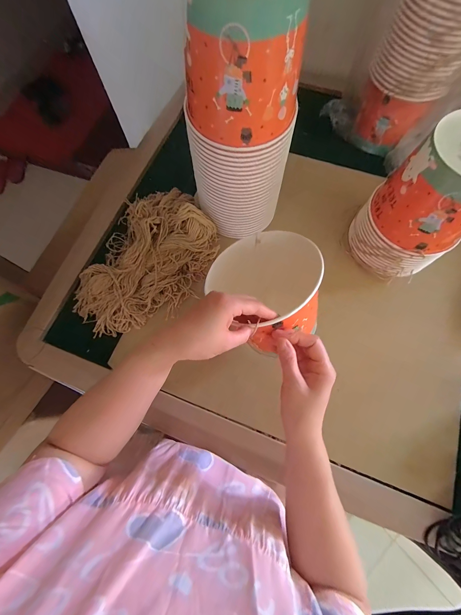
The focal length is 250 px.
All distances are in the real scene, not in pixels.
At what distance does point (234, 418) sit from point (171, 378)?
13.8cm

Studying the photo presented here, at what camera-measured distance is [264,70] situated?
26.7 cm

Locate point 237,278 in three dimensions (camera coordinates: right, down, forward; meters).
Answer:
(0.011, -0.044, 0.385)

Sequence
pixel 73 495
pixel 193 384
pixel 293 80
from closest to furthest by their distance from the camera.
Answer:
pixel 73 495 < pixel 293 80 < pixel 193 384

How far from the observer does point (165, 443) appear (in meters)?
0.40

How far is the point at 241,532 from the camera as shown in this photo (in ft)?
0.94

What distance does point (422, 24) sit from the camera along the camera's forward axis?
400 millimetres

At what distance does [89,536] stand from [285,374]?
23.8cm

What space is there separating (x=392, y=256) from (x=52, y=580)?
57.0cm

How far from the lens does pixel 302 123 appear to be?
0.70 m

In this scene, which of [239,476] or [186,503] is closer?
[186,503]

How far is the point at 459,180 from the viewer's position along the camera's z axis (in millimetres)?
317

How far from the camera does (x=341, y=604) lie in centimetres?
26.2

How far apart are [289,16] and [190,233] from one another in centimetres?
29.6

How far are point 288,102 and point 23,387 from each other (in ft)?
2.66

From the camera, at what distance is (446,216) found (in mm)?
350

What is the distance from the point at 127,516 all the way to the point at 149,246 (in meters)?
0.39

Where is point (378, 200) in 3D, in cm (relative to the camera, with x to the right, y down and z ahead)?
(25.2, -18.3, 43.2)

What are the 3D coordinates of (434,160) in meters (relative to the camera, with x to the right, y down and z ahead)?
(0.261, -0.188, 0.324)

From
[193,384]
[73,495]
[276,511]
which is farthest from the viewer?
[193,384]

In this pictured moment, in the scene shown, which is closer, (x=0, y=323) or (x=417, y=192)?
(x=417, y=192)

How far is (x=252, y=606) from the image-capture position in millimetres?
220
